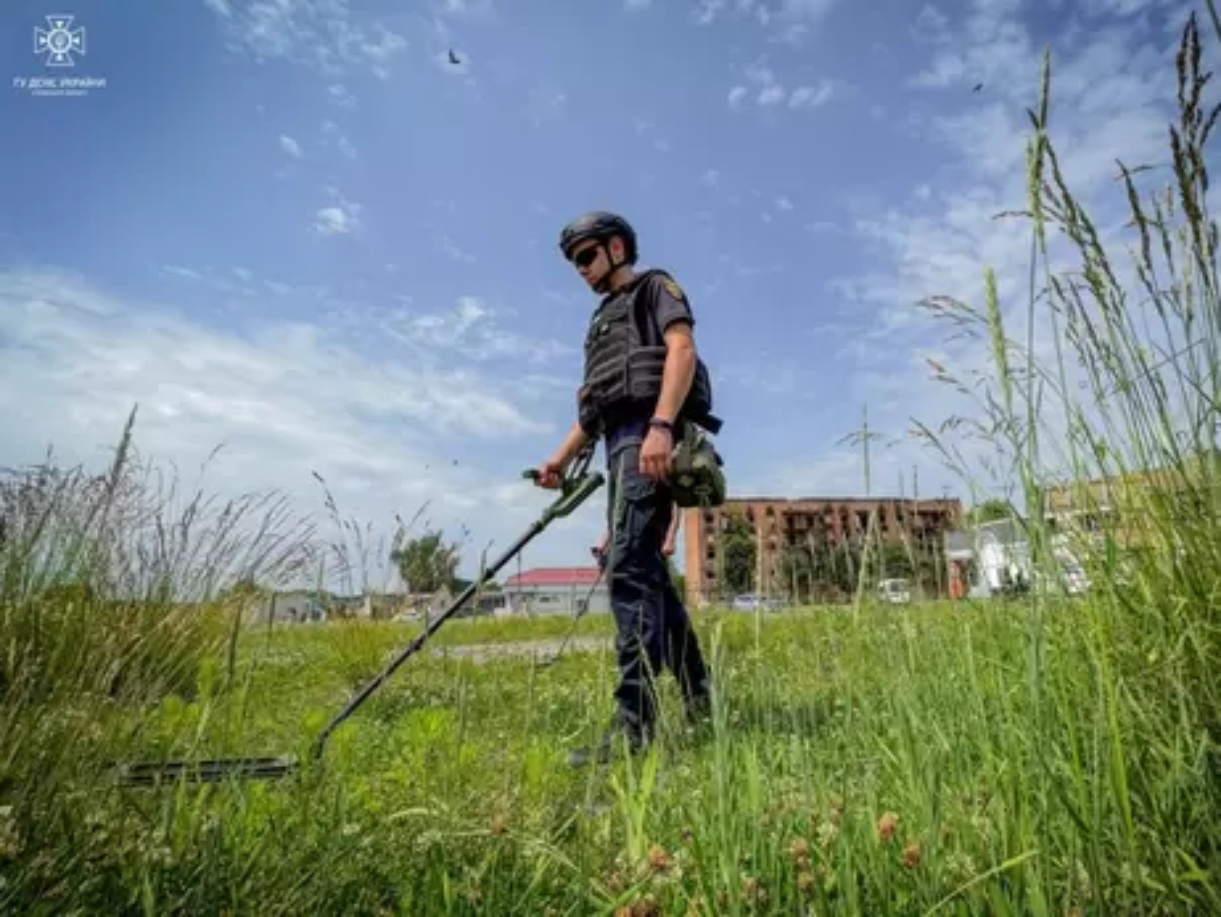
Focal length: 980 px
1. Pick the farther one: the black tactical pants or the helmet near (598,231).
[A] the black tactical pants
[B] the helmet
[B]
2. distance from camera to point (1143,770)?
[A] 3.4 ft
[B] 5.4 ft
[B]
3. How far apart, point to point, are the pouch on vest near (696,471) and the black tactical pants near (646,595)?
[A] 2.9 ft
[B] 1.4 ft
[B]
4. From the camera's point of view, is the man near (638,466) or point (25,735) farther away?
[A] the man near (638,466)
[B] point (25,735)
[A]
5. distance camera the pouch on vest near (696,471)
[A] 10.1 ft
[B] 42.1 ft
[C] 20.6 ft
[A]
